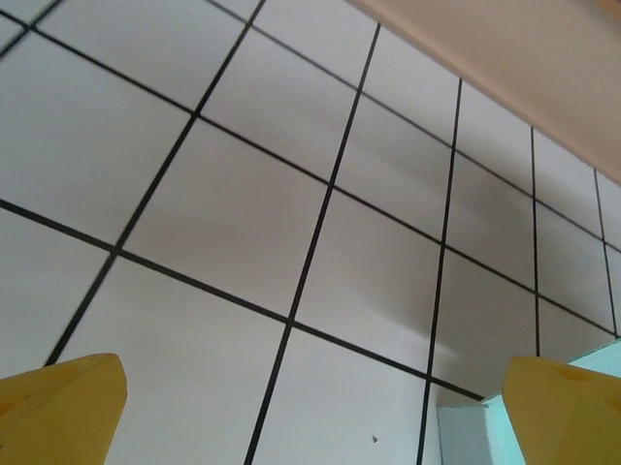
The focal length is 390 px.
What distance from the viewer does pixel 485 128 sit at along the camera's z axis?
37.3 centimetres

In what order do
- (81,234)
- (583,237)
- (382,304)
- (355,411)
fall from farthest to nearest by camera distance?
(583,237), (382,304), (355,411), (81,234)

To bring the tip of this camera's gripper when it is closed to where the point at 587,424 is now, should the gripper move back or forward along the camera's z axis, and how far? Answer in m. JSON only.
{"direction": "back", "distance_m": 0.026}

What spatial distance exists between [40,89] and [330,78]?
0.20m

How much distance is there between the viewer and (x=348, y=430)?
21.0 cm

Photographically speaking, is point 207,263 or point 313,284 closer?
point 207,263

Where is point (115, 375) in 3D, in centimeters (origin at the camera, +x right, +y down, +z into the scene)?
(-4.6, 3.4, 9.1)

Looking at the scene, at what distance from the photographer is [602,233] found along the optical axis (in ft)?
1.29

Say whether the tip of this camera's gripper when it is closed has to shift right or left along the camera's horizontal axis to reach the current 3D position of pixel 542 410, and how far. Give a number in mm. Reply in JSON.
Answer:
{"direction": "right", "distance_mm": 48}

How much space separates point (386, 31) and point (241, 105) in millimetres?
190

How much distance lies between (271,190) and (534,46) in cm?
32.2

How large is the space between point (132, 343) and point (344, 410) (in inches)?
4.66

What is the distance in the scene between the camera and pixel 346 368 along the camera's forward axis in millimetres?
223

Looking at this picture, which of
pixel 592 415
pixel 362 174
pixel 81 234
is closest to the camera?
pixel 592 415

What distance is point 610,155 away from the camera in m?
0.45

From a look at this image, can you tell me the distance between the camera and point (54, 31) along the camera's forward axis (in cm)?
22.2

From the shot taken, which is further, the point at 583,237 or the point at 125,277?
the point at 583,237

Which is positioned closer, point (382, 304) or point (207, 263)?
point (207, 263)

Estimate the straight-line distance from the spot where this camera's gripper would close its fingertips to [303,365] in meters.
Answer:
0.12

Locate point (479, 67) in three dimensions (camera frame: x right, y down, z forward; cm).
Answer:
(18.0, -17.6, 40.0)

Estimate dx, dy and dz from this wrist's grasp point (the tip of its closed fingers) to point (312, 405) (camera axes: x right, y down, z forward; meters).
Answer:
(0.001, 0.058, 0.113)

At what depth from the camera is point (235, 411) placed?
0.19 meters

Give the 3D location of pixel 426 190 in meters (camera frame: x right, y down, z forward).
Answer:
(0.094, -0.035, 0.305)

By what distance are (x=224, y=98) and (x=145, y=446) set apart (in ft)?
0.67

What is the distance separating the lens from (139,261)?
196 mm

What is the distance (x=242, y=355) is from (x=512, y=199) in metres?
0.28

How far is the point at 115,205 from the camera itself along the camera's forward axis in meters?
0.20
